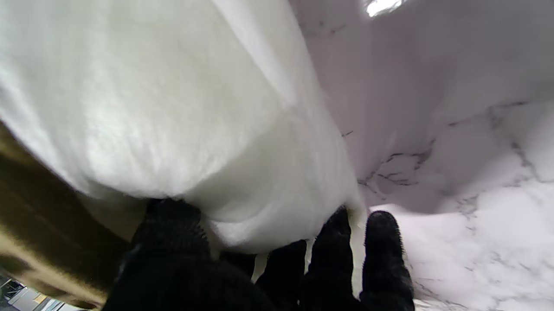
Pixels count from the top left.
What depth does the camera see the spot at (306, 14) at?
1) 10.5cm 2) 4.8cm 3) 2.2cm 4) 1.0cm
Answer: 1)
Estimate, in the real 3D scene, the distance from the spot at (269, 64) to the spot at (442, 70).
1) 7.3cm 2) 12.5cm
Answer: 1)
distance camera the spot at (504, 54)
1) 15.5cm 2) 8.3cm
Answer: 2)
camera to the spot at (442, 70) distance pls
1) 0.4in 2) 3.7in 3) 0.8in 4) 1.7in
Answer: 2)
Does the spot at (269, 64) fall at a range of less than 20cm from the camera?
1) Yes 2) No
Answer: 1)
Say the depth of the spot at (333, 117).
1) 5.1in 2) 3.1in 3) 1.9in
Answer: 1)
